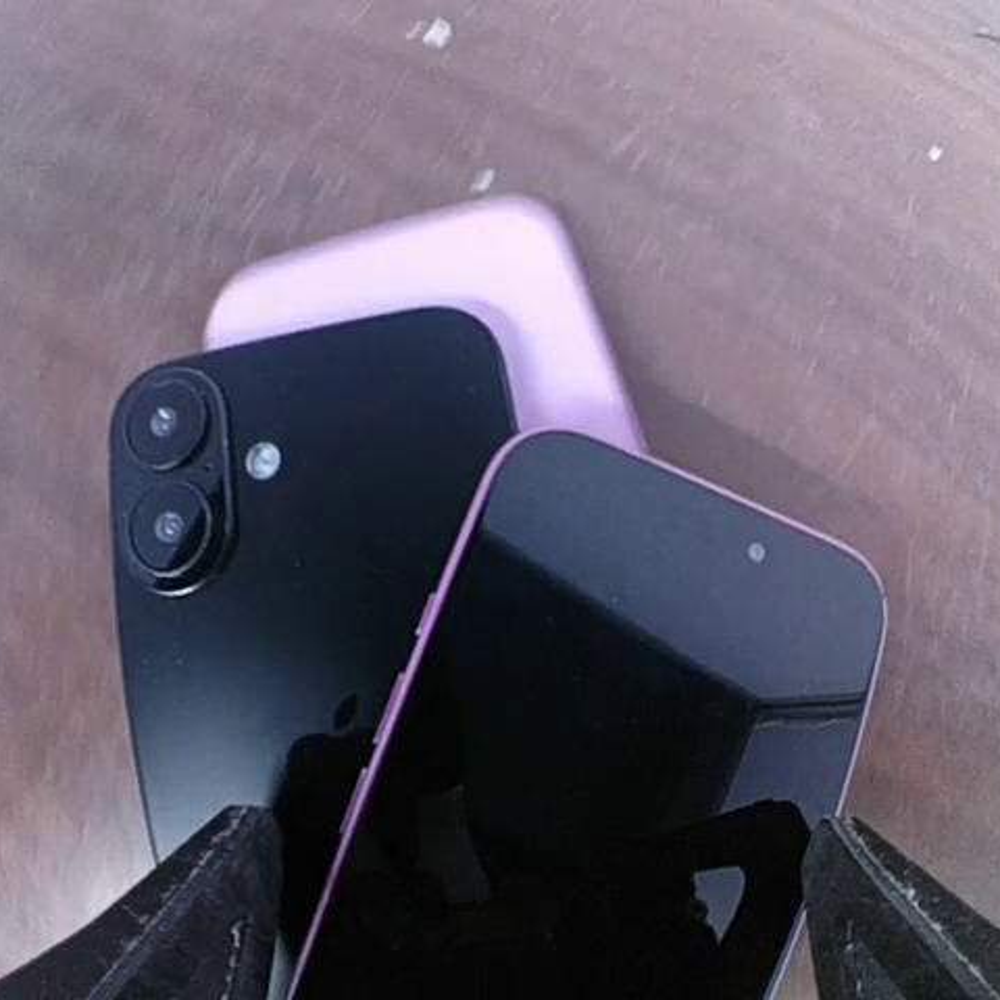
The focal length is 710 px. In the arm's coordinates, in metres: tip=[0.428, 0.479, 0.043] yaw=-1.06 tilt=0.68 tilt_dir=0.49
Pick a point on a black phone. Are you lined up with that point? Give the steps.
Black phone: pixel (298, 469)
Spot straight below the gripper: (544, 874)
Gap right in the image ≈ -0.038 m
Gap up in the image ≈ 0.061 m
Image right, in the arm's axes = (cos(yaw), sin(yaw)) = (cos(-1.06), sin(-1.06)) = (0.489, -0.872)
Image up, in the arm's axes = (-sin(yaw), cos(yaw)) = (0.872, 0.489)
Move = gap right × image right + gap up × image up = -0.038 × (0.489, -0.872) + 0.061 × (0.872, 0.489) = (0.035, 0.063) m
New position = tip + move = (0.428, 0.479) + (0.035, 0.063) = (0.463, 0.542) m
Distance to move = √(0.035² + 0.063²) = 0.072 m
Lined up (within 0.02 m)? 0.072 ≥ 0.02, so no
